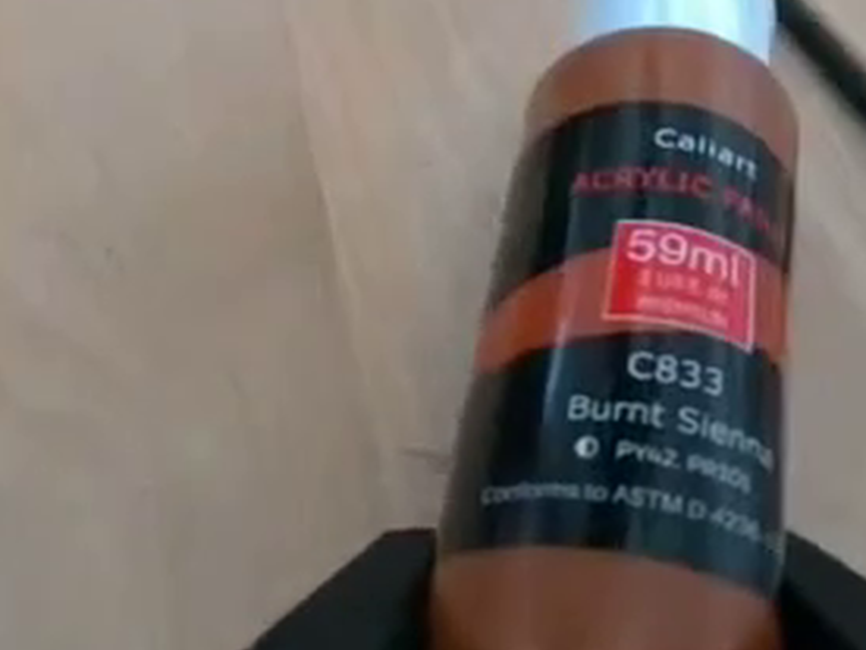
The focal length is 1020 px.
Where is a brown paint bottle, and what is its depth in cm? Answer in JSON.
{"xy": [610, 525], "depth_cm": 8.3}
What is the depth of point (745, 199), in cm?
10.3
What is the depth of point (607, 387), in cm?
9.0
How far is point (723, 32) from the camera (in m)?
0.11
